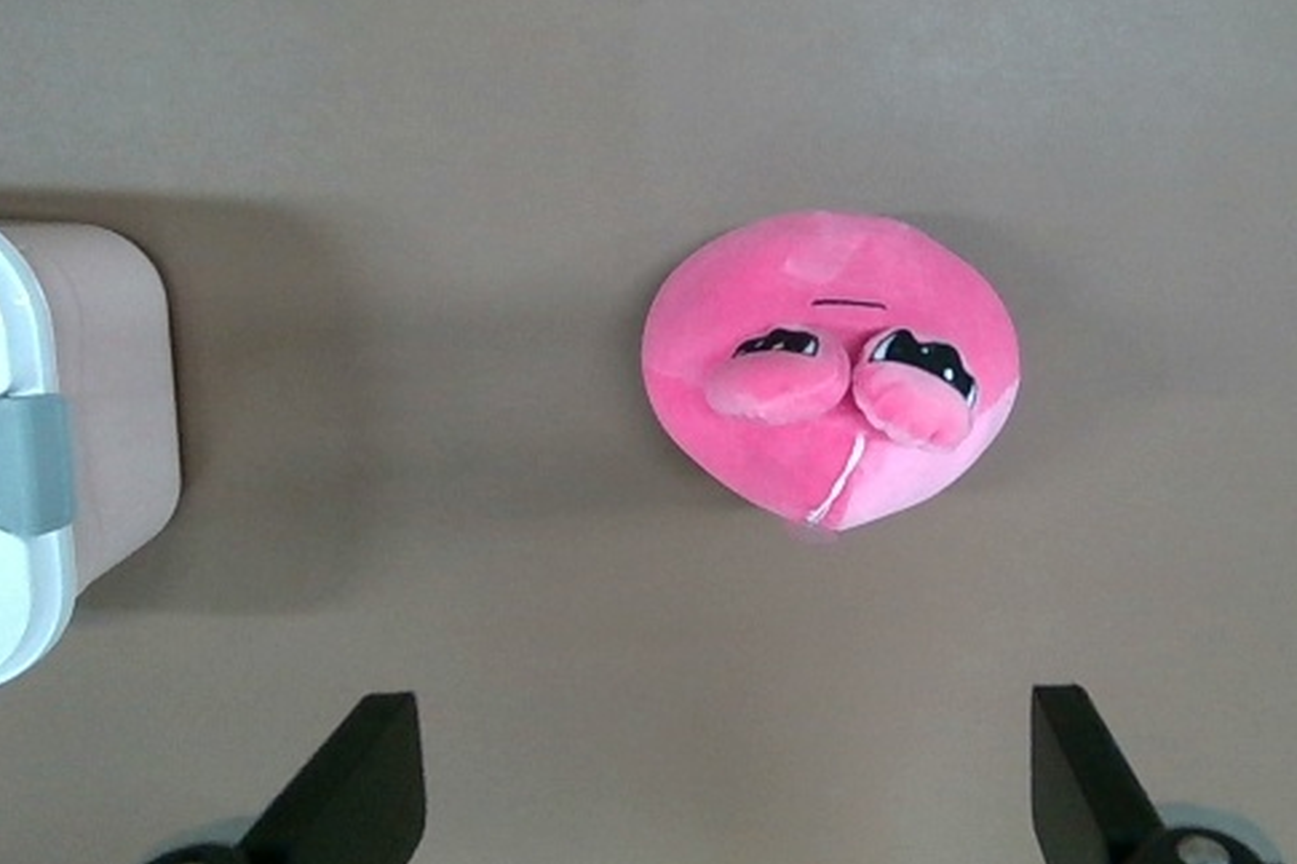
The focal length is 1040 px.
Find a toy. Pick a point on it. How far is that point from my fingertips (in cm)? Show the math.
Where the fingertips would meet: pixel (727, 707), depth ≈ 16.4 cm
Toy: pixel (830, 367), depth ≈ 42.6 cm
Ahead = object depth − fingertip depth = 42.6 − 16.4 = 26.2 cm
Right of the fingertips ≈ 2.5 cm
Down from the fingertips ≈ -4.4 cm
Total distance = √(ahead² + right² + down²) = √(26.2² + 2.5² + (-4.4)²) = 26.7 cm
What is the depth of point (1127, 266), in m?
0.59
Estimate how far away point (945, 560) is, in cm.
62.4
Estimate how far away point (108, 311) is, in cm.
53.7
